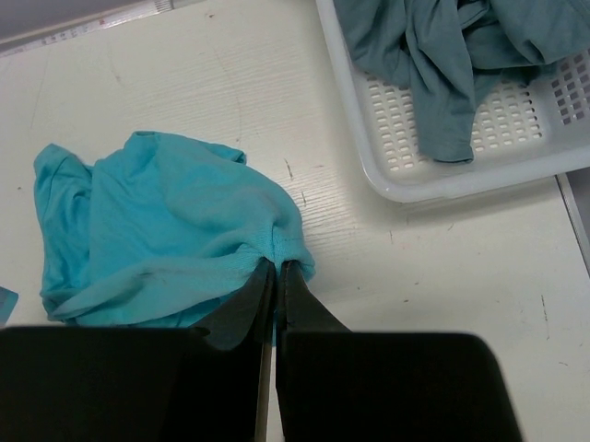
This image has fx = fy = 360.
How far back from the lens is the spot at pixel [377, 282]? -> approx. 38.6 cm
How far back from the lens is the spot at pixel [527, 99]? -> approx. 39.0 cm
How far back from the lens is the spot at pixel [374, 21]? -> approx. 35.9 cm
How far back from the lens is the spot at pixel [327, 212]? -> approx. 39.6 cm
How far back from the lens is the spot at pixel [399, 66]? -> approx. 38.7 cm
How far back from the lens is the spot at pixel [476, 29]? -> approx. 34.4 cm
